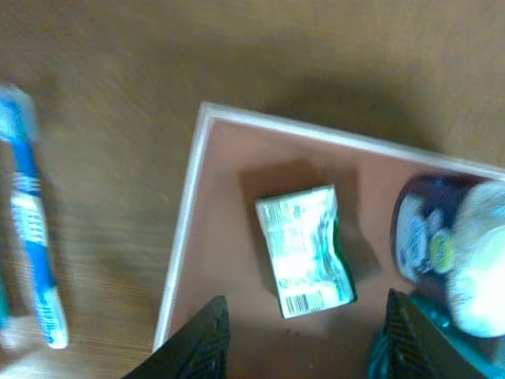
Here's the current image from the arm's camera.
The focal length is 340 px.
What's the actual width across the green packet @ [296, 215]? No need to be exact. Approx. 5cm
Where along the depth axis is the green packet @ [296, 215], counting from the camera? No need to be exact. Approx. 23cm
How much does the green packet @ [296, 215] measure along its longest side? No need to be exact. Approx. 9cm
